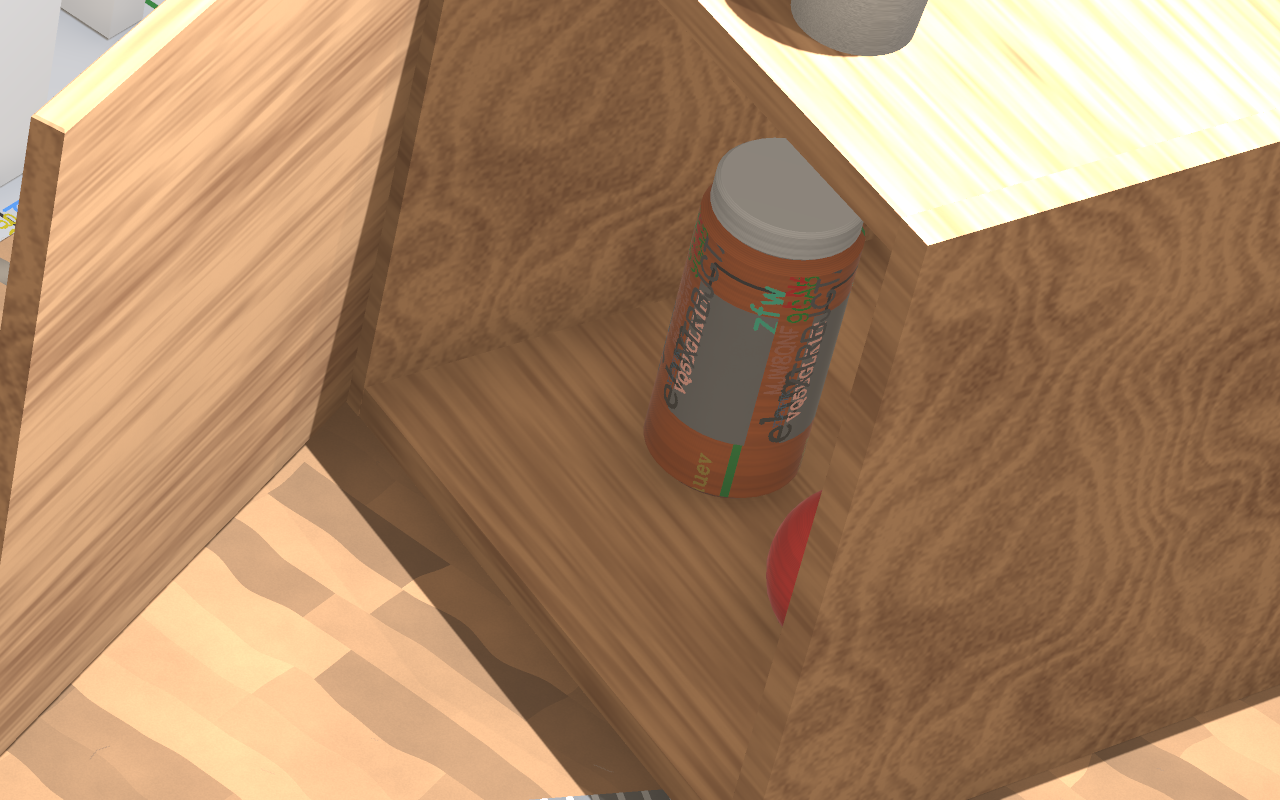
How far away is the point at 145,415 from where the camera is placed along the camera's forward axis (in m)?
1.99

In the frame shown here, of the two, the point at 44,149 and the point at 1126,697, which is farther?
the point at 1126,697

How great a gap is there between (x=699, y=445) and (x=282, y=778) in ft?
0.81

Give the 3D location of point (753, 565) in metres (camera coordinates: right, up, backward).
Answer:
(0.048, -0.069, -2.161)

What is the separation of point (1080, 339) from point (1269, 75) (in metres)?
0.12

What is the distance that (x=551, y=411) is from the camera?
2209mm

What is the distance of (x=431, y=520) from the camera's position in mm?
2169

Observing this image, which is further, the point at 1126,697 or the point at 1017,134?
the point at 1126,697

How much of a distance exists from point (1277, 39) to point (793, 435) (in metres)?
0.31

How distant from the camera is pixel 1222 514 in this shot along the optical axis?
6.790 feet

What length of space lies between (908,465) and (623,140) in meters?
0.32

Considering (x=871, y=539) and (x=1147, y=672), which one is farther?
(x=1147, y=672)

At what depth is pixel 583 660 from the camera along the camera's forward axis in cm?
210.2

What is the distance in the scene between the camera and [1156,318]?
1.94 meters

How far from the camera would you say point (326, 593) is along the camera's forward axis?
2.12 meters

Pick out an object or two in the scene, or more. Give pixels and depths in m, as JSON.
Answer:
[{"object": "jar", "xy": [753, 324], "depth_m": 2.117}]

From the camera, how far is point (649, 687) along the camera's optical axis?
6.871 ft

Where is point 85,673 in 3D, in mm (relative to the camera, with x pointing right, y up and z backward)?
(-222, -109, -2064)
